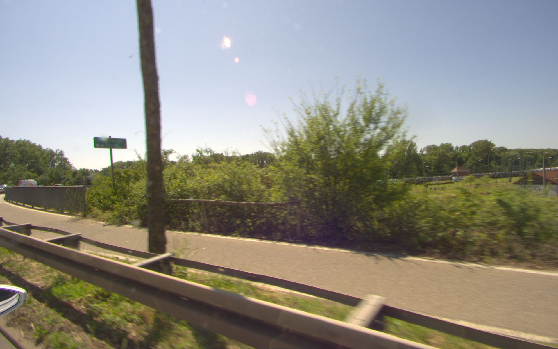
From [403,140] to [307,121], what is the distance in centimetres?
189

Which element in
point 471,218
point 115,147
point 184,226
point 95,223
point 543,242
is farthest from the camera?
point 115,147

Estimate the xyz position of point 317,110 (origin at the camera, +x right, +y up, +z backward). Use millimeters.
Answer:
(779, 1380, -5885)

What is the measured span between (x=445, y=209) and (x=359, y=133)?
6.61 ft

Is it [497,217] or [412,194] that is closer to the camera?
[497,217]

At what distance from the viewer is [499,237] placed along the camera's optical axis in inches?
165

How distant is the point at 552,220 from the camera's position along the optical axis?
398 centimetres

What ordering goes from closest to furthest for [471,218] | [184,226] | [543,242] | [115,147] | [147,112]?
[147,112] < [543,242] < [471,218] < [184,226] < [115,147]

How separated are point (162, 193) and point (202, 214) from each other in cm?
342

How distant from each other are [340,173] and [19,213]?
44.0 feet

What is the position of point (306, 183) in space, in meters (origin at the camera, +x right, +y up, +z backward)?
(0.52, -0.06, -5.57)

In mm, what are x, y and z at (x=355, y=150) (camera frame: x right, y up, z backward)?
(1448, 534, -5430)

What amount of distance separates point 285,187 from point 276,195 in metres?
0.30

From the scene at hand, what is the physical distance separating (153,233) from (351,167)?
4.77 metres

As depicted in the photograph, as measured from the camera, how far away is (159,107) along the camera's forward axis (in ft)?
11.2

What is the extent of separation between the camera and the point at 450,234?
4.52m

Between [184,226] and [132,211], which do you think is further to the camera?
[132,211]

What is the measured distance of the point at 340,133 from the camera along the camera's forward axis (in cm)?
533

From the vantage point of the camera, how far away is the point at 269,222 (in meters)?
6.04

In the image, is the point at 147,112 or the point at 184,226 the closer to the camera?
the point at 147,112

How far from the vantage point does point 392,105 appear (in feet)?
17.7

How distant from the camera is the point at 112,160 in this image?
951 centimetres

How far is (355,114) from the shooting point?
564 cm
